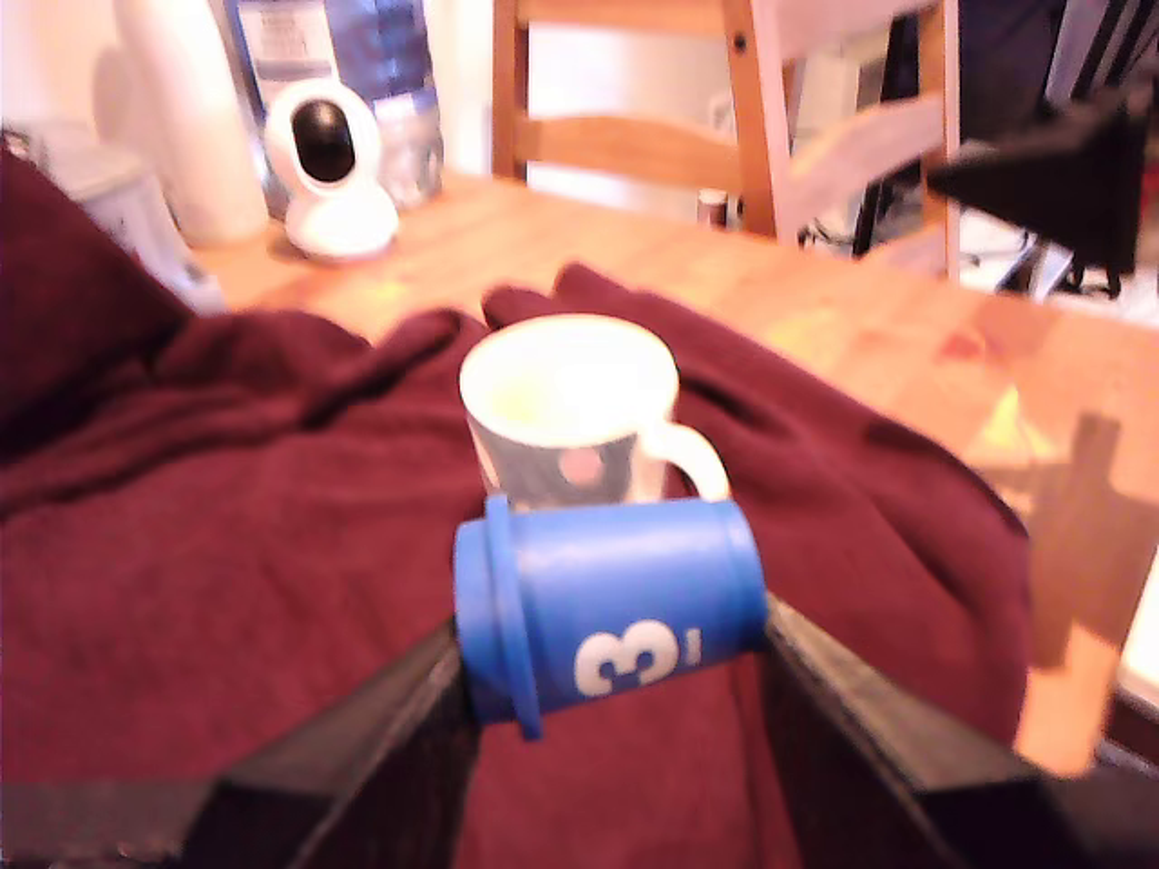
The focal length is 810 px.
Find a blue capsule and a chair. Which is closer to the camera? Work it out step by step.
Blue capsule: at (609, 614), depth ≈ 11.2 cm
Chair: at (759, 113), depth ≈ 62.7 cm
Depths: 11.2 < 62.7
Answer: blue capsule
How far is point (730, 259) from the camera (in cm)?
59.8
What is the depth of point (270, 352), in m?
0.431
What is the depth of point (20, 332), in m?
0.383
